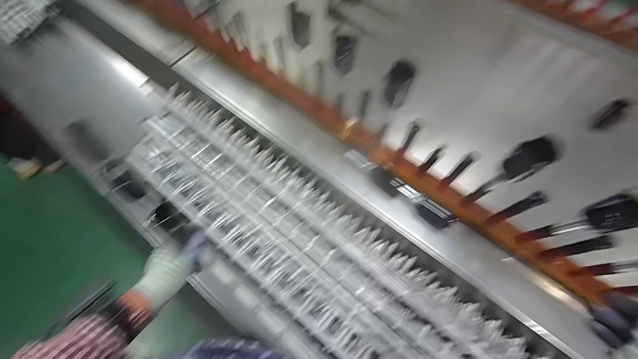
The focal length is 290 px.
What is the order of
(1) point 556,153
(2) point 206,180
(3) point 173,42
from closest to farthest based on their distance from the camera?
1. (1) point 556,153
2. (2) point 206,180
3. (3) point 173,42

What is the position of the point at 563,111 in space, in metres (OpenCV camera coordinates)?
(0.696, -0.194, 0.838)

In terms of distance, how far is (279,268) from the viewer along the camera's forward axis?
0.640 metres

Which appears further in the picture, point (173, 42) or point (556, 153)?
point (173, 42)

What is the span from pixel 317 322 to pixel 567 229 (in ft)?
1.505

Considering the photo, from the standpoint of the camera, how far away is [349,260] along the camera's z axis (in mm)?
627

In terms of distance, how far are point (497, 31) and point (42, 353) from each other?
1.183 meters

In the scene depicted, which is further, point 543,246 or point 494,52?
point 494,52

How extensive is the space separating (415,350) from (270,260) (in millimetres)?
337

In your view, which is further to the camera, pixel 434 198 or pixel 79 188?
pixel 79 188

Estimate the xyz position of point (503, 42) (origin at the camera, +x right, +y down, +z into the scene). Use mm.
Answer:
(549, -406, 875)

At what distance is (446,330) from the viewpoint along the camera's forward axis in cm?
53.5

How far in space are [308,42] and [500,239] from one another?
0.506 m

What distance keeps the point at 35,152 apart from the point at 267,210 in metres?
1.616

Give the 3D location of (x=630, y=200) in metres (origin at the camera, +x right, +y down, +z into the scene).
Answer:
(0.376, 0.026, 0.355)

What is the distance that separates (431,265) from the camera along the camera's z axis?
24.50 inches

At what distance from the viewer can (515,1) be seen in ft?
2.679

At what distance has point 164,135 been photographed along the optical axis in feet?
2.552

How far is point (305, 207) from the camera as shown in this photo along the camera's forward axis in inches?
25.94

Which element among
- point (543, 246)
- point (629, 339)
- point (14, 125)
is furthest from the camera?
point (14, 125)

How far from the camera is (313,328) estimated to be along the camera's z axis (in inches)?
23.57

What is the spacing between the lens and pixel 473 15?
0.887 meters

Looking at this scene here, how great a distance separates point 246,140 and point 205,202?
181 millimetres
